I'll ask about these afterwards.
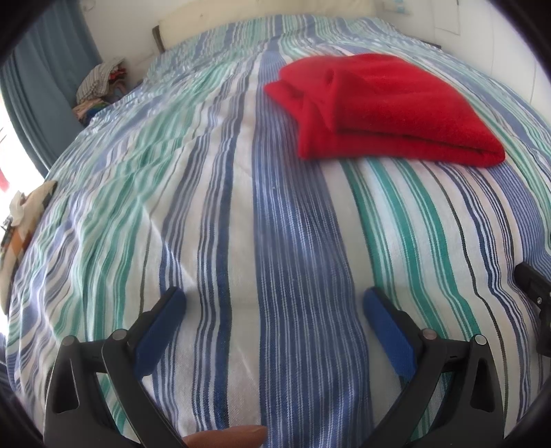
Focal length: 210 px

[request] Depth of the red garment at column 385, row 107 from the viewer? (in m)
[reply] 0.103
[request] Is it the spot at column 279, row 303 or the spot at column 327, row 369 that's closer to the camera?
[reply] spot at column 327, row 369
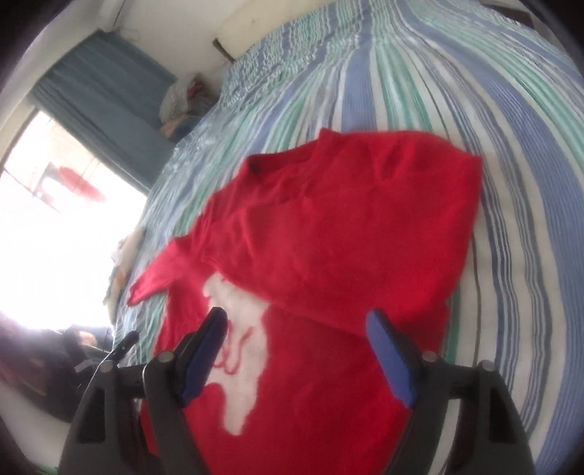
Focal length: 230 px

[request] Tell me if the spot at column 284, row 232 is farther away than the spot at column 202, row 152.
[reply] no
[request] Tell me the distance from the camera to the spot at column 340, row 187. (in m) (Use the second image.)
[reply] 0.204
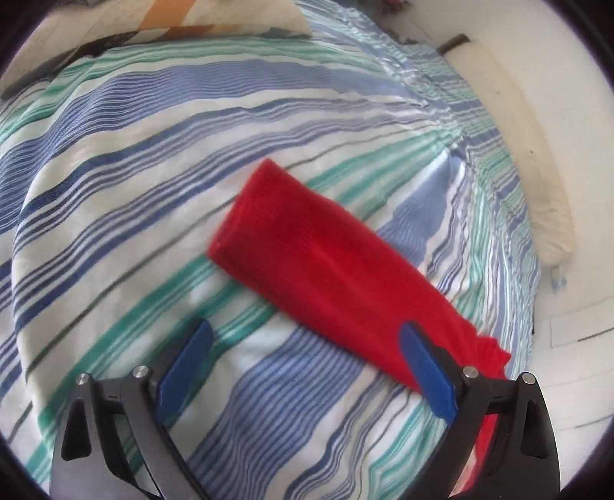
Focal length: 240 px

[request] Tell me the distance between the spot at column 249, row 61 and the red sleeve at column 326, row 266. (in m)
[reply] 0.190
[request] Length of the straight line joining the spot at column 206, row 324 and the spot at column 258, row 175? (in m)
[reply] 0.077
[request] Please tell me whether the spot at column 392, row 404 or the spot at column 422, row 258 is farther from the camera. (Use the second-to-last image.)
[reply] spot at column 422, row 258
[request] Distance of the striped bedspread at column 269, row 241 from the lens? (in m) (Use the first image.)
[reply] 0.112
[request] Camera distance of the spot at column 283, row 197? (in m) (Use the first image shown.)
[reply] 0.127
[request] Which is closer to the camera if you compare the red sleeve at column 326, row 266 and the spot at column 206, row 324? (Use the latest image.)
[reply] spot at column 206, row 324
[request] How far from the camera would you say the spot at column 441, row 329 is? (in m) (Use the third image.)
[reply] 0.187
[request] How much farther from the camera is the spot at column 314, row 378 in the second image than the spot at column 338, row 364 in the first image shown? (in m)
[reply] 0.071
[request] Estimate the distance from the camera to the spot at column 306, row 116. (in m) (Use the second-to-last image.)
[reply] 0.326
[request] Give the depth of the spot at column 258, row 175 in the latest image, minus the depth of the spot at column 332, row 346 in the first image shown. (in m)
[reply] 0.039
